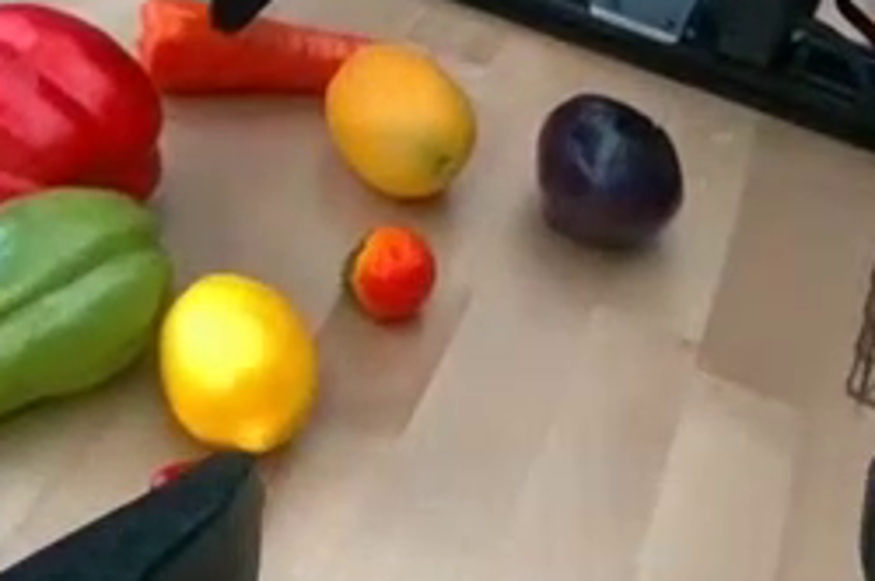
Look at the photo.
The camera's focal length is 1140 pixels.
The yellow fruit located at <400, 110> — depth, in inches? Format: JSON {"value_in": 18.6}
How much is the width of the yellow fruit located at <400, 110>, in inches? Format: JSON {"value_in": 2.7}
